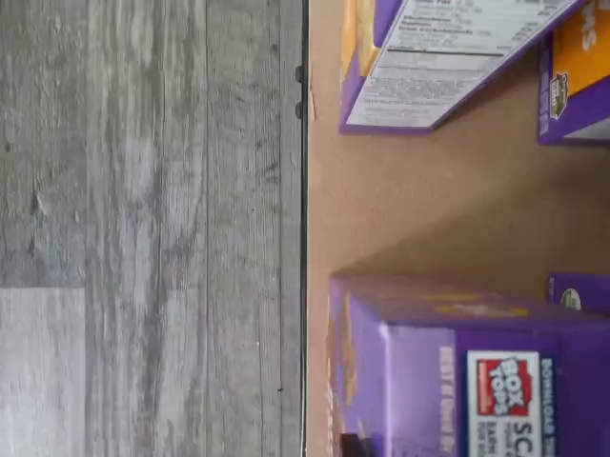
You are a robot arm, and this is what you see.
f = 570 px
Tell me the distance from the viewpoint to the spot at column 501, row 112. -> 30.6 centimetres
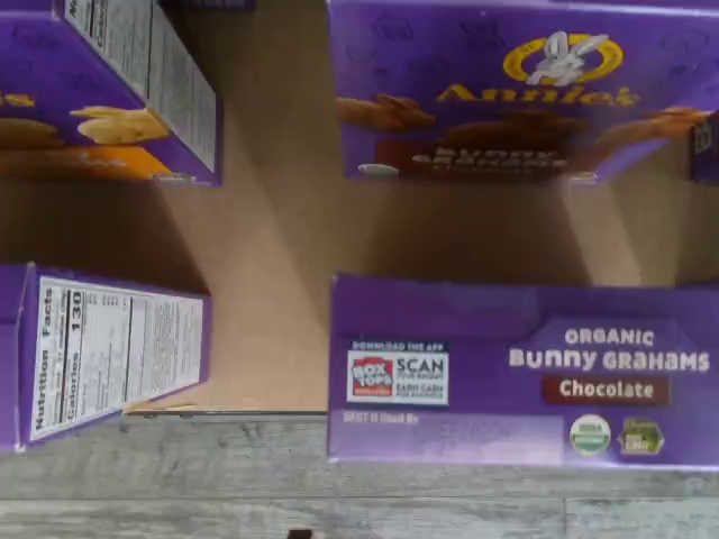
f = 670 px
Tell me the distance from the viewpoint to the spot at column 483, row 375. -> 16.3 centimetres
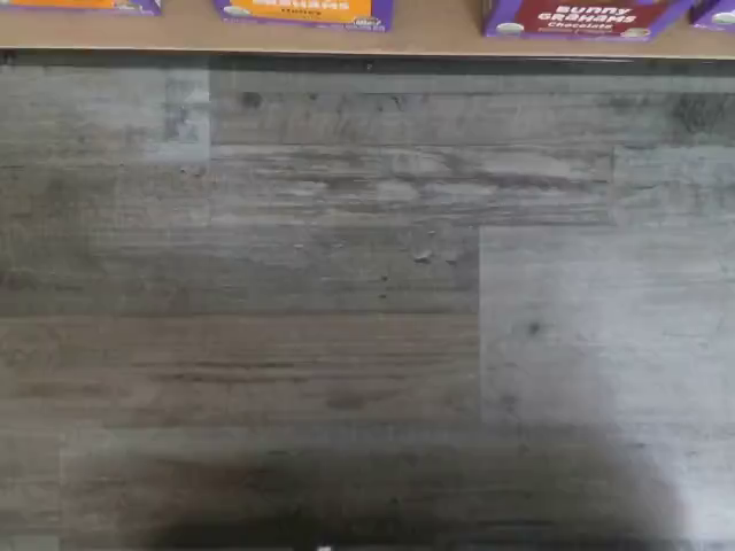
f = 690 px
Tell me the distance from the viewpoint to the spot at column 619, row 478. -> 65.0 centimetres
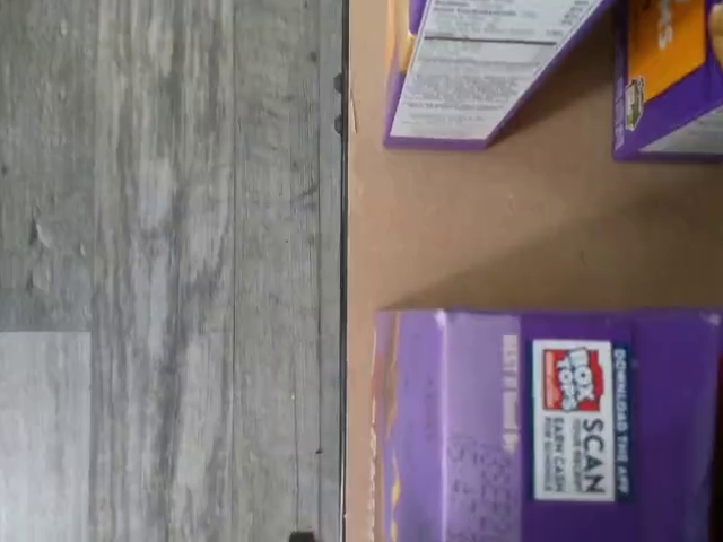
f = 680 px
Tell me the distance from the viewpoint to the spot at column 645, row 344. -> 11.0 centimetres
